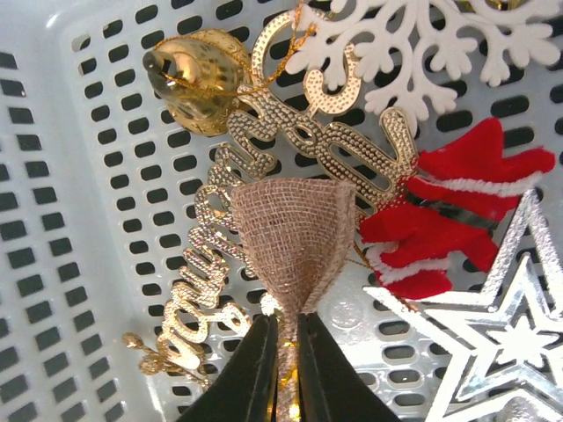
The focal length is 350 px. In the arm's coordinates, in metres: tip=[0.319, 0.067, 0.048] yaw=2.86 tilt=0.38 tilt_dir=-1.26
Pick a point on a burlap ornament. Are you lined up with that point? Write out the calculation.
Burlap ornament: at (295, 233)
Where the gripper would land: (307, 287)
Gap right in the image ≈ 0.000 m
Gap up in the image ≈ 0.026 m
Image right, in the arm's axes = (cos(yaw), sin(yaw)) = (cos(2.86), sin(2.86)) = (-0.961, 0.278)
Image up, in the arm's axes = (-sin(yaw), cos(yaw)) = (-0.278, -0.961)
Move = gap right * image right + gap up * image up = 0.000 * (-0.961, 0.278) + 0.026 * (-0.278, -0.961) = (-0.007, -0.025) m
New position = tip + move = (0.319, 0.067) + (-0.007, -0.025) = (0.312, 0.042) m
Length of the move = sqrt((-0.007)^2 + (-0.025)^2) = 0.026 m
Lined up (within 0.02 m)? 0.026 >= 0.02, so no
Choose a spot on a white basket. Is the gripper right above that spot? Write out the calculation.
White basket: at (62, 202)
Where the gripper would land: (307, 287)
Gap right in the image ≈ -0.099 m
Gap up in the image ≈ 0.032 m
Image right, in the arm's axes = (cos(yaw), sin(yaw)) = (cos(2.86), sin(2.86)) = (-0.961, 0.278)
Image up, in the arm's axes = (-sin(yaw), cos(yaw)) = (-0.278, -0.961)
Move = gap right * image right + gap up * image up = -0.099 * (-0.961, 0.278) + 0.032 * (-0.278, -0.961) = (0.086, -0.058) m
New position = tip + move = (0.319, 0.067) + (0.086, -0.058) = (0.405, 0.009) m
Length of the move = sqrt(0.086^2 + (-0.058)^2) = 0.104 m
Lined up (within 0.02 m)? 0.104 >= 0.02, so no
